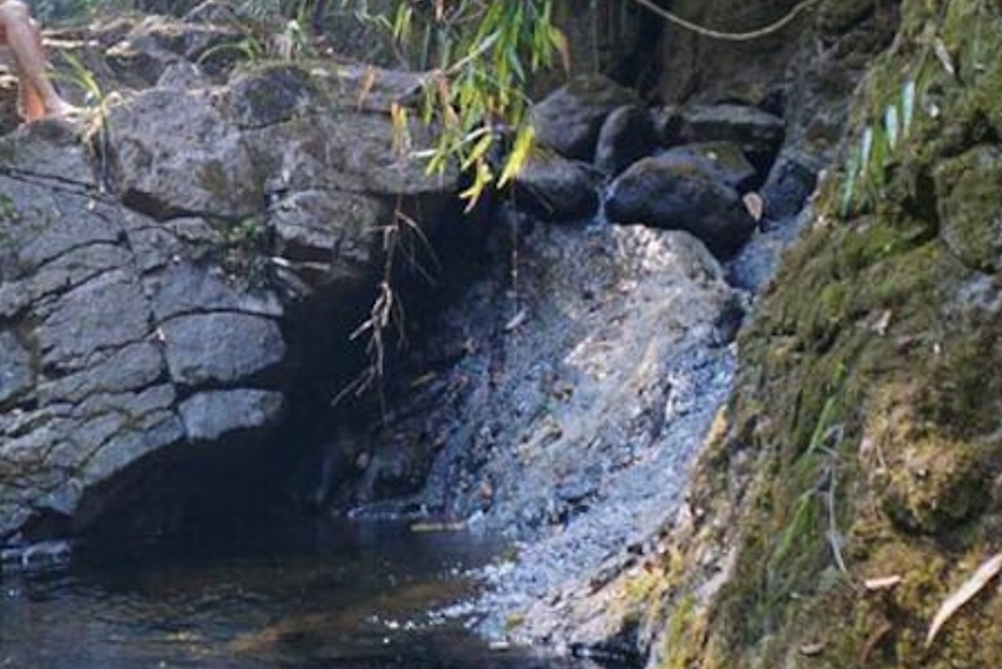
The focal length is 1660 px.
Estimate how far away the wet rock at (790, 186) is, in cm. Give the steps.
Endpoints: (804, 155), (766, 227)
True size ≈ 42.1 cm
Apparent size = √((804 - 766)² + (227 - 155)²) = 81 px
Depth = focal length × true size / apparent size = 1660 × 42.1 / 81 = 862.8 cm
